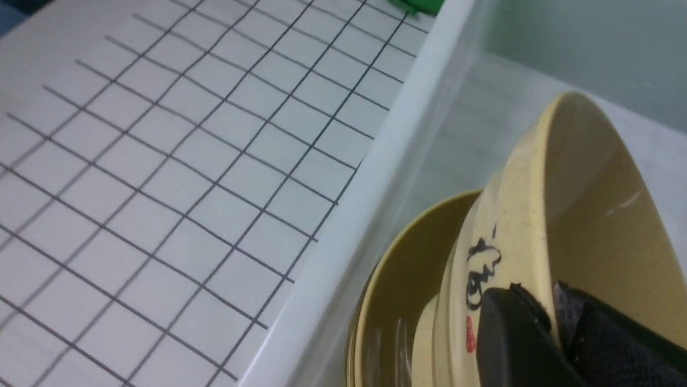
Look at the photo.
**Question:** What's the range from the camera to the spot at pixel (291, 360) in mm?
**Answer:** ~224 mm

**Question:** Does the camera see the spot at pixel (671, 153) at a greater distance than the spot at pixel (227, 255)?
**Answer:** yes

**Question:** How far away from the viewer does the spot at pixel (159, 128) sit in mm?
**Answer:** ~443 mm

